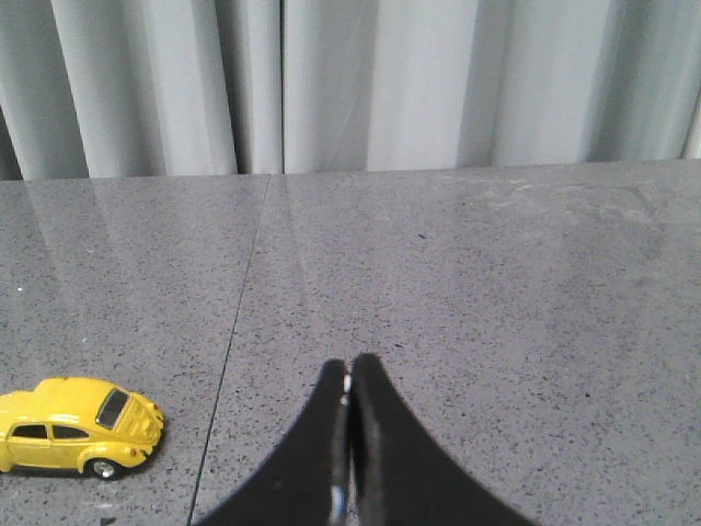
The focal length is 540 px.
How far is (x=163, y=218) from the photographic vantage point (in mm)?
589

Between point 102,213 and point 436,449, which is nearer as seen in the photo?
point 436,449

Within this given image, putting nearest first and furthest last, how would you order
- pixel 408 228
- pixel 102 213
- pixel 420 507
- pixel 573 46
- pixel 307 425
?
pixel 420 507, pixel 307 425, pixel 408 228, pixel 102 213, pixel 573 46

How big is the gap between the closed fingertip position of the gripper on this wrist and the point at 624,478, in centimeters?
24.7

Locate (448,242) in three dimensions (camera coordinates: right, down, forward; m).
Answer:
(0.100, -0.008, 0.533)

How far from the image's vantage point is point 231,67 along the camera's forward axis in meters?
0.665

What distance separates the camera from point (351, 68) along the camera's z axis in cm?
67.8

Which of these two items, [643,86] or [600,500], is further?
[643,86]

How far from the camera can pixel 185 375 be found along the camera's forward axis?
369 millimetres

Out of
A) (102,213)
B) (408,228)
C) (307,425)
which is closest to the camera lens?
(307,425)

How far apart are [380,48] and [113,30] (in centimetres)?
31.7

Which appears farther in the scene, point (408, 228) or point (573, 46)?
point (573, 46)

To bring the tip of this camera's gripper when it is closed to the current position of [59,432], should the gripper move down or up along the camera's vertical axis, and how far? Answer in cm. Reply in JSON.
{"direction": "down", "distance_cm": 6.4}

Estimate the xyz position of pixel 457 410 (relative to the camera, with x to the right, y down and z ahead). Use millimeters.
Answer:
(69, 100, 337)

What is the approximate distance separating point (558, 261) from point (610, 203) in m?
0.163

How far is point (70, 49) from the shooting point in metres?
0.629

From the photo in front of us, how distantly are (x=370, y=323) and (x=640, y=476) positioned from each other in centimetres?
19.8

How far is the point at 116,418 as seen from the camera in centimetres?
29.7

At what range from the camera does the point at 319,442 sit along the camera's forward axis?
8.0cm

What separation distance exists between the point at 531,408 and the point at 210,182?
19.00 inches

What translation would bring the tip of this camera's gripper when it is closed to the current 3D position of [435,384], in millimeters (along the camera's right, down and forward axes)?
(56, 57, 242)

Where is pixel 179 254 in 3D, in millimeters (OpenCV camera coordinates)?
(-161, 4, 517)

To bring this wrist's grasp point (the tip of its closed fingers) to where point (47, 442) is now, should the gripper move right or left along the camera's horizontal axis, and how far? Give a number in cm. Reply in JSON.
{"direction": "left", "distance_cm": 16.2}

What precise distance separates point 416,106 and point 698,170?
36.7cm

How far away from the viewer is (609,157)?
2.436ft

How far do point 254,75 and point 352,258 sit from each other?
286mm

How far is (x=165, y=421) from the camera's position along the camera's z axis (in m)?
0.334
